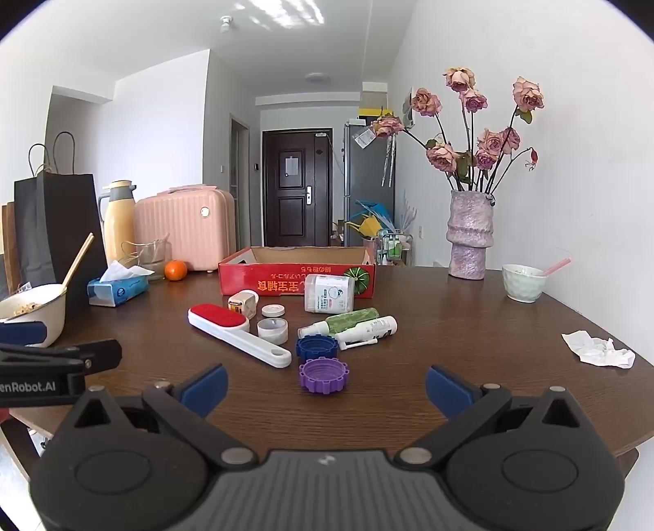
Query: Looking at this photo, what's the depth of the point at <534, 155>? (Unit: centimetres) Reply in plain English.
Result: The z-distance from the camera to the point at <534, 155> is 56.0 cm.
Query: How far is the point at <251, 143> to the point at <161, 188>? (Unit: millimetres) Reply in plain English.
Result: The distance of the point at <251, 143> from the point at <161, 188> is about 1931 mm.
